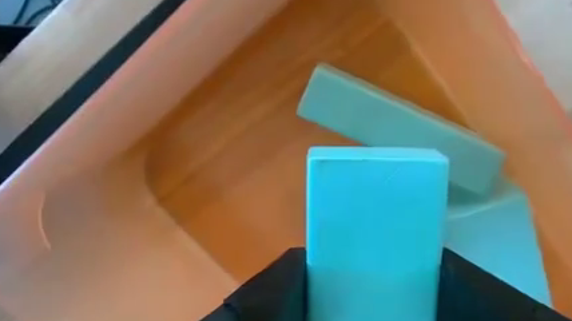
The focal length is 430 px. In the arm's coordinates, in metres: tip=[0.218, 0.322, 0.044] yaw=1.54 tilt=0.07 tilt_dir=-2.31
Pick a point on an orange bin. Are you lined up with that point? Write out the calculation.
Orange bin: pixel (76, 190)
Spot straight below the gripper: (373, 270)
Error right in the picture ~ -0.088 m
Error up in the picture ~ 0.014 m
Picture right, in the arm's axes = (cos(yaw), sin(yaw)) = (cos(1.54), sin(1.54)) = (0.031, 1.000)
Picture up, in the arm's axes = (-sin(yaw), cos(yaw)) = (-1.000, 0.031)
Move = error right * picture right + error up * picture up = -0.088 * (0.031, 1.000) + 0.014 * (-1.000, 0.031) = (-0.017, -0.088) m
Goal = tip + move = (0.218, 0.322) + (-0.017, -0.088) = (0.201, 0.234) m
Length of the move = sqrt((-0.017)**2 + (-0.088)**2) = 0.090 m
Lined up (within 0.02 m)? 0.090 >= 0.02, so no
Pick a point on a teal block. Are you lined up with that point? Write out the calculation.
Teal block: pixel (376, 273)
Spot straight below the gripper: (373, 270)
Error right in the picture ~ 0.000 m
Error up in the picture ~ 0.007 m
Picture right, in the arm's axes = (cos(yaw), sin(yaw)) = (cos(1.54), sin(1.54)) = (0.031, 1.000)
Picture up, in the arm's axes = (-sin(yaw), cos(yaw)) = (-1.000, 0.031)
Move = error right * picture right + error up * picture up = 0.000 * (0.031, 1.000) + 0.007 * (-1.000, 0.031) = (-0.007, 0.000) m
Goal = tip + move = (0.218, 0.322) + (-0.007, 0.000) = (0.211, 0.322) m
Length of the move = sqrt((-0.007)**2 + 0.000**2) = 0.007 m
Lined up (within 0.02 m)? 0.007 < 0.02, so yes
